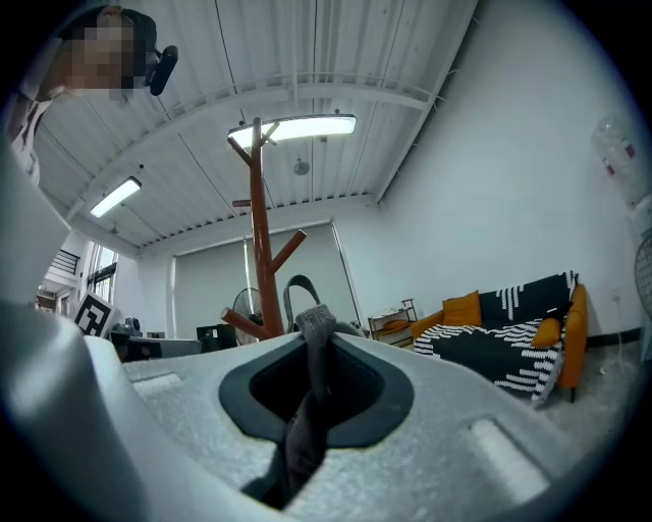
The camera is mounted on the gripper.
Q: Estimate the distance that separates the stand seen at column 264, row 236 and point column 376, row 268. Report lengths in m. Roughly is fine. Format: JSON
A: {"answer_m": 2.4}
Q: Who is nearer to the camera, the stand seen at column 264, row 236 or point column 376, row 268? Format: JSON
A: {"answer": "stand seen at column 264, row 236"}
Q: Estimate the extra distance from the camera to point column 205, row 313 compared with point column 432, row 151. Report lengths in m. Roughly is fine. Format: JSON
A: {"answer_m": 0.8}
